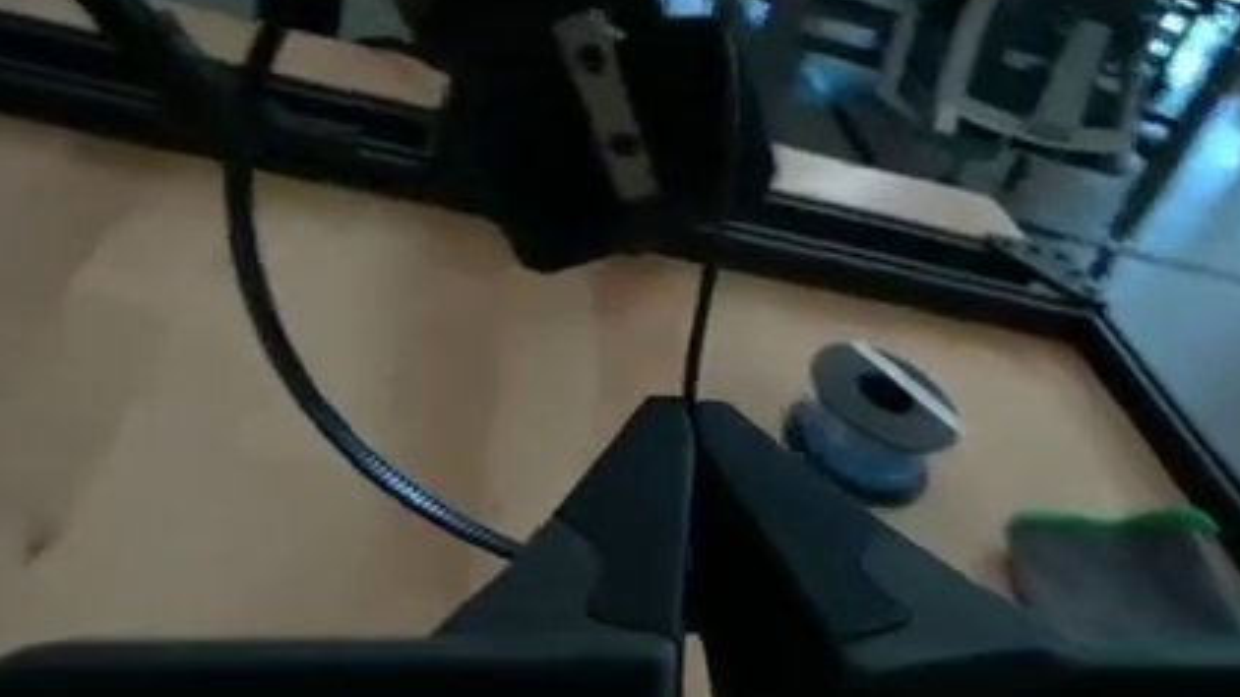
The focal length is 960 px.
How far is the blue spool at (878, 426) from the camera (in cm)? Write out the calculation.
Physical span ≈ 5.3 cm
Edge pixels: (813, 385), (925, 457)
Span in the image = √((925 - 813)² + (457 - 385)²) = 133 px
Distance = focal length × physical span / span in the image = 960 × 5.3 / 133 = 38.3 cm
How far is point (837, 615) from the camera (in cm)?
6.2
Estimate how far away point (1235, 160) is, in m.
4.242
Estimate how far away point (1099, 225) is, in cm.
292.1
